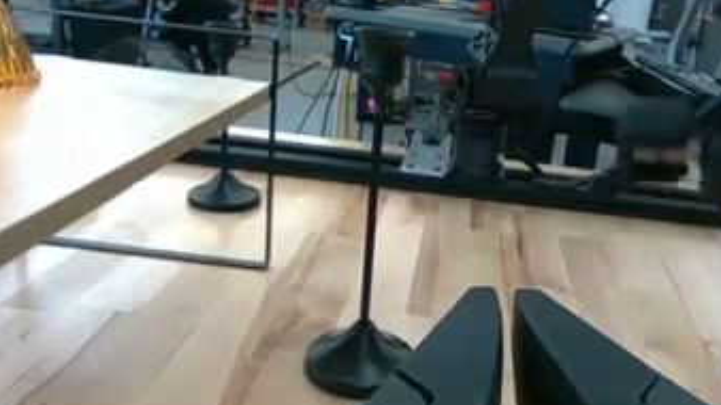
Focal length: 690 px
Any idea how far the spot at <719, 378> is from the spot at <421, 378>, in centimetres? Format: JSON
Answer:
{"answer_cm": 36.1}
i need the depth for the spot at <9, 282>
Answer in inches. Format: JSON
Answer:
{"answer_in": 17.4}
